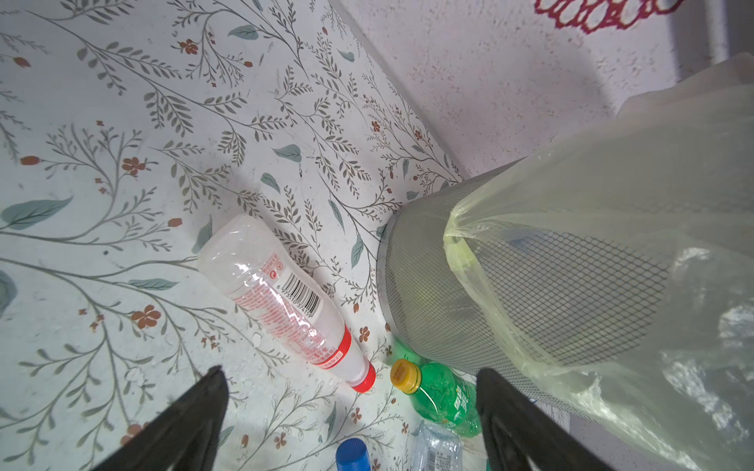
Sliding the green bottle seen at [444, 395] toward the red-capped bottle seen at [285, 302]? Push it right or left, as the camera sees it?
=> left
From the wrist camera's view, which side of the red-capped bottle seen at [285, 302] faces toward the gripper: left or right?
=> right
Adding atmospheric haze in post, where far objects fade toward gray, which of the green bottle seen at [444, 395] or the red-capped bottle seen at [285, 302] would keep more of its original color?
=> the red-capped bottle
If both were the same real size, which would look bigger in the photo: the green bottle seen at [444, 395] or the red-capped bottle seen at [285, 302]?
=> the red-capped bottle
